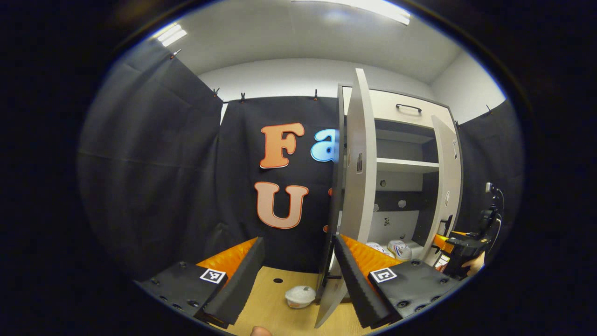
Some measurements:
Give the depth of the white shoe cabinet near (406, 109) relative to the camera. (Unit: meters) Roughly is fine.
Roughly 0.43 meters
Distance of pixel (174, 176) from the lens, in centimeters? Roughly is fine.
Roughly 49 centimeters
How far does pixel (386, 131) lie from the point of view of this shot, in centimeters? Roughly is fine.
Roughly 56 centimeters
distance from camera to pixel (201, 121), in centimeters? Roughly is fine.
Roughly 65 centimeters
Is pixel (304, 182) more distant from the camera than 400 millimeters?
Yes
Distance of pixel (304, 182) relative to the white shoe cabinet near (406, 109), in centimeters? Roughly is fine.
Roughly 67 centimeters
